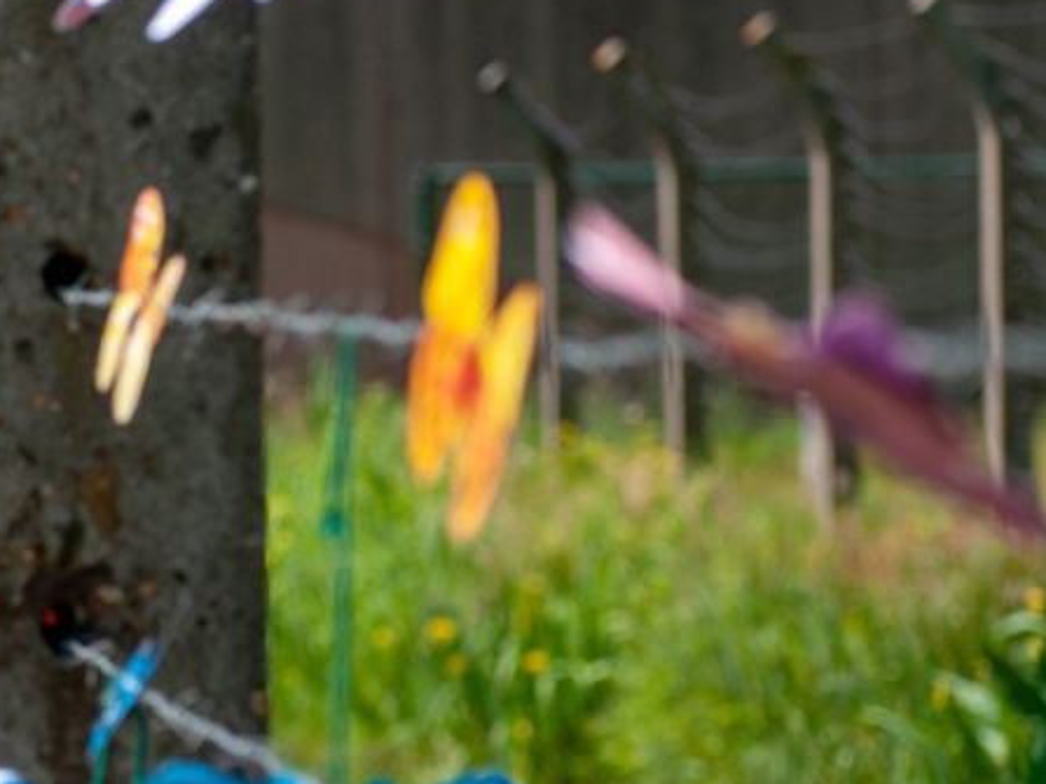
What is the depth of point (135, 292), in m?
3.248
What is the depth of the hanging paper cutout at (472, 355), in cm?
302.8
